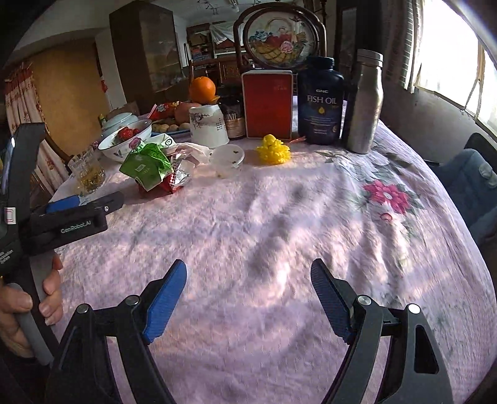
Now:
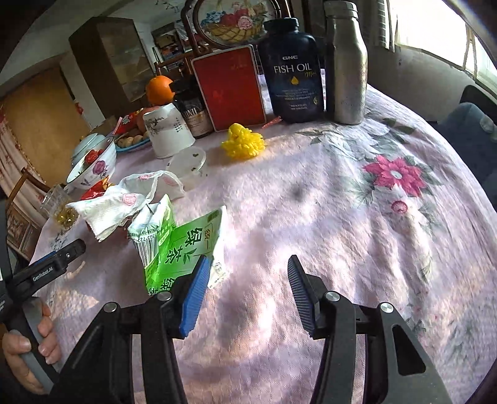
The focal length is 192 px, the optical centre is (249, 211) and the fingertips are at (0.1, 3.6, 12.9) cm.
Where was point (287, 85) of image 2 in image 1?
[314, 112]
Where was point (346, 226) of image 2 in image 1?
[345, 223]
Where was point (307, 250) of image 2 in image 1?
[315, 234]
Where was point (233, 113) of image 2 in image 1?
[266, 125]
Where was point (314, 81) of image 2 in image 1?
[337, 113]
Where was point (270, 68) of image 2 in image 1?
[304, 96]
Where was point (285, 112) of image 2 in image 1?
[308, 133]
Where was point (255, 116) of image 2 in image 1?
[283, 132]
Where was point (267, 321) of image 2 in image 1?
[283, 279]
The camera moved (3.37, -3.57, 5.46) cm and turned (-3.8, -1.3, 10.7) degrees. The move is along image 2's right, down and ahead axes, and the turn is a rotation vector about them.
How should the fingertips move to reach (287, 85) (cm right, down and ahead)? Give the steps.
In image 1: (314, 112)
Lens distortion: too large to triangulate
Depth ≈ 23.4 cm
Right of the camera ≈ 5.5 cm
Down from the camera ≈ -18.6 cm
From the fingertips = (right, down, depth) - fingertips = (5.5, -18.6, 23.4) - (0.1, 3.6, 12.9) = (5.4, -22.2, 10.5) cm
Would closing now pinch that exact spot? no
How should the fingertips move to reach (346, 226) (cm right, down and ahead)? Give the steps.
In image 1: (345, 223)
Lens distortion: too large to triangulate
Depth ≈ 15.7 cm
Right of the camera ≈ 8.8 cm
Down from the camera ≈ 1.3 cm
From the fingertips = (right, down, depth) - fingertips = (8.8, 1.3, 15.7) - (0.1, 3.6, 12.9) = (8.7, -2.3, 2.8) cm
Would closing now pinch that exact spot? no
